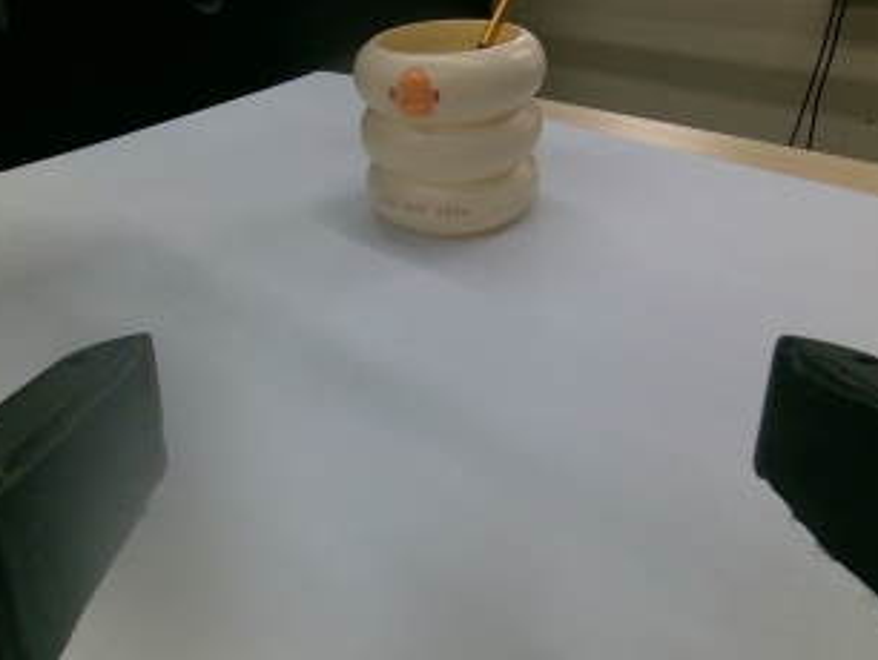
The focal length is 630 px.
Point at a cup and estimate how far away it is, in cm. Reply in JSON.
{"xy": [451, 121], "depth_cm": 30.7}
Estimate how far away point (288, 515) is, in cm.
20.8
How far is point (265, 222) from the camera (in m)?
0.39
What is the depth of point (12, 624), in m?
0.06
